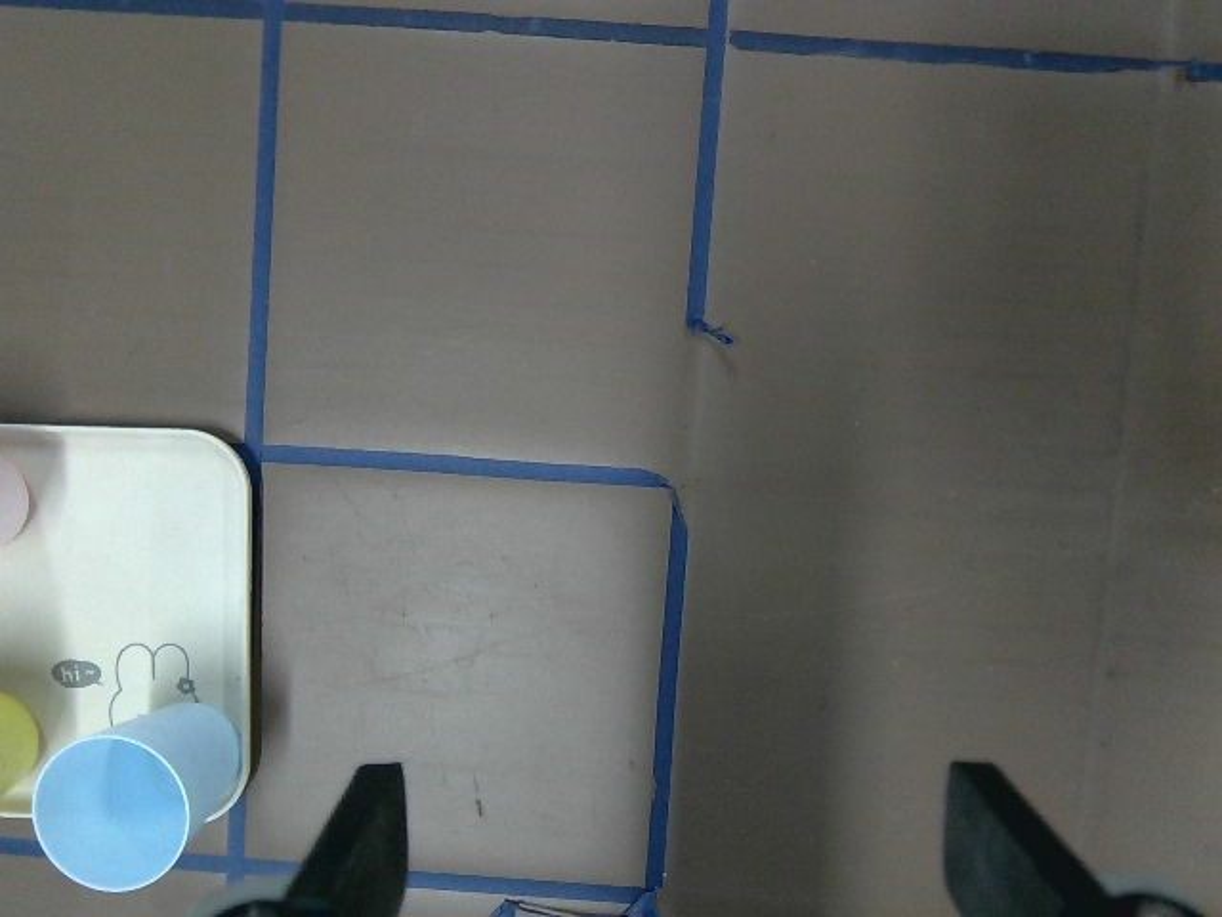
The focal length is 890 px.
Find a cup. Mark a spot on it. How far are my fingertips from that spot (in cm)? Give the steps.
Where the fingertips would meet: at (684, 779), depth ~ 16.0 cm
Cup: at (125, 793), depth ~ 47.7 cm
Forward = object depth - fingertip depth = 47.7 - 16.0 = 31.7 cm
Right of the fingertips ~ -27.8 cm
Down from the fingertips ~ 12.2 cm
Straight-line distance = sqrt(forward**2 + right**2 + down**2) = sqrt(31.7**2 + (-27.8)**2 + 12.2**2) = 43.9 cm
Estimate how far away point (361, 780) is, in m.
0.137
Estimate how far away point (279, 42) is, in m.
0.481
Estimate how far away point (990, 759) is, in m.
0.498
